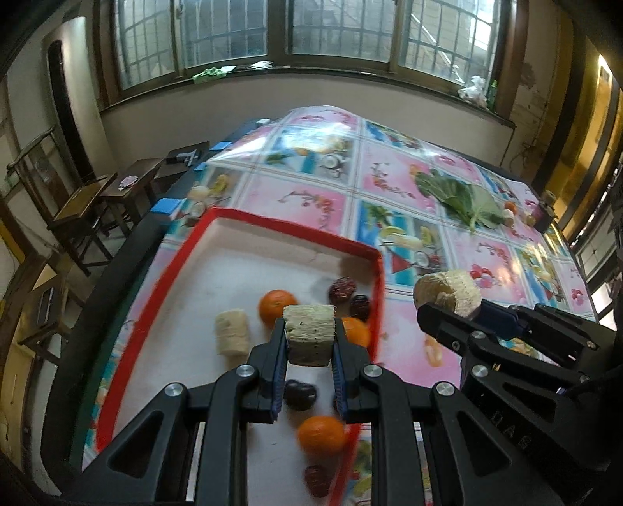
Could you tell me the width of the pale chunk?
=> 2.2 cm
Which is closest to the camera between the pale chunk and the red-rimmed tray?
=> The pale chunk
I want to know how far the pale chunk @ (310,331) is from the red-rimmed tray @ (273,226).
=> 16.7 cm
